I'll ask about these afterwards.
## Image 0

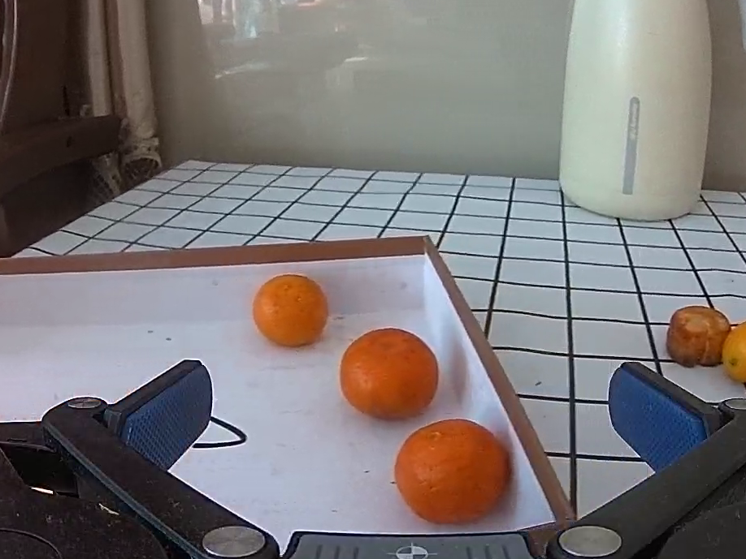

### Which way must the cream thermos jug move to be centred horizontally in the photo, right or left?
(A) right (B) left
B

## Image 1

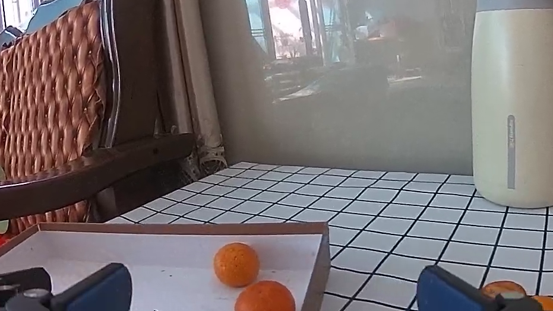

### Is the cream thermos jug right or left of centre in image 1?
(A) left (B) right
B

